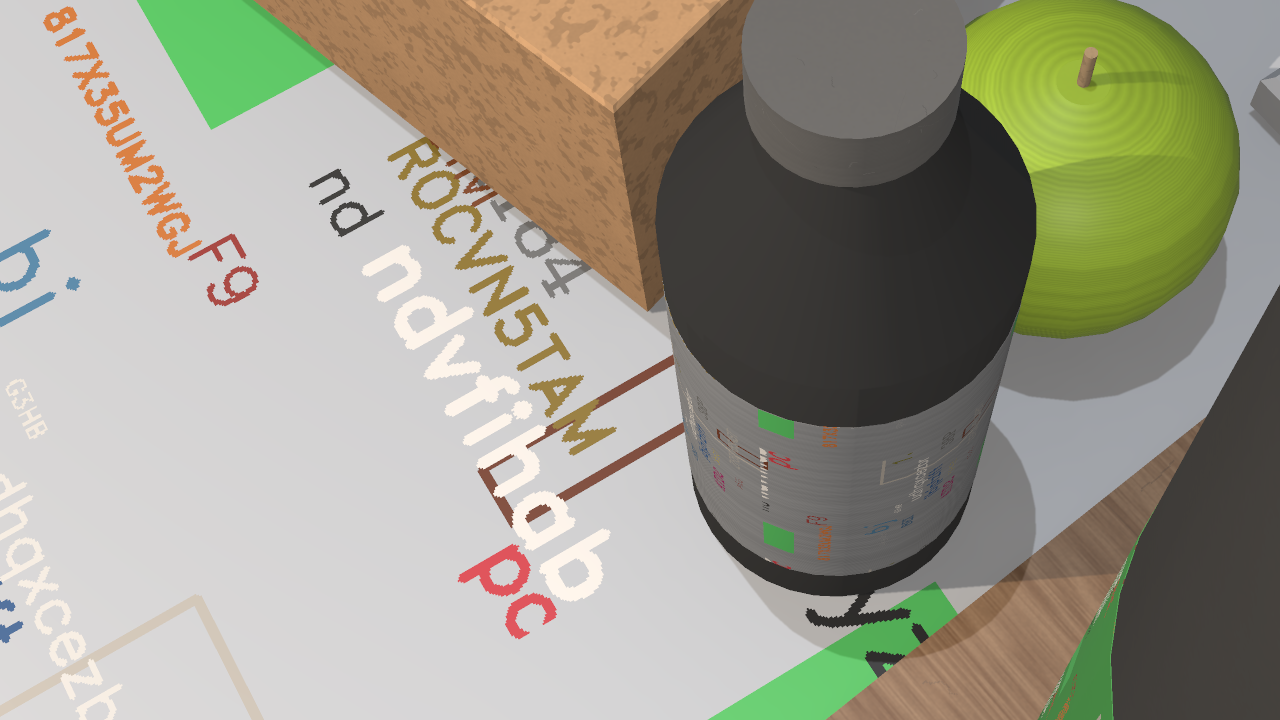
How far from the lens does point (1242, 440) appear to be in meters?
0.15

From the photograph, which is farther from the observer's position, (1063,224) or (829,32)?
(1063,224)

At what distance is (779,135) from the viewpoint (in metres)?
0.25

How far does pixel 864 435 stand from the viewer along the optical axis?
0.29 meters

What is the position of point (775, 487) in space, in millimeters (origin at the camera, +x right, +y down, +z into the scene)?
(24, 23, 325)

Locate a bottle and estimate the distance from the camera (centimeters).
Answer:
(842, 290), 26.6 centimeters

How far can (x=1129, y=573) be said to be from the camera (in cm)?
21.2

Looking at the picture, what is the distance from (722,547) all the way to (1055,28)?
0.12 m

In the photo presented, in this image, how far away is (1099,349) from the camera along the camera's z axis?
39.7 cm

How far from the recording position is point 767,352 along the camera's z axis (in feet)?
0.91

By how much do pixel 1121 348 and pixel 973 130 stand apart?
14.2cm

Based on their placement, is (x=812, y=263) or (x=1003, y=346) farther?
(x=1003, y=346)

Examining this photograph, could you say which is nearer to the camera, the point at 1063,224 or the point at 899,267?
the point at 899,267

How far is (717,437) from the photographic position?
322mm

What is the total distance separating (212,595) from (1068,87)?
205 mm

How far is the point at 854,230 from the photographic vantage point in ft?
0.85

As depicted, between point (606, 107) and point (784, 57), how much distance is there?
90 mm

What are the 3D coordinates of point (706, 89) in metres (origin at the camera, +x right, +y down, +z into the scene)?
(0.013, -0.053, 0.356)
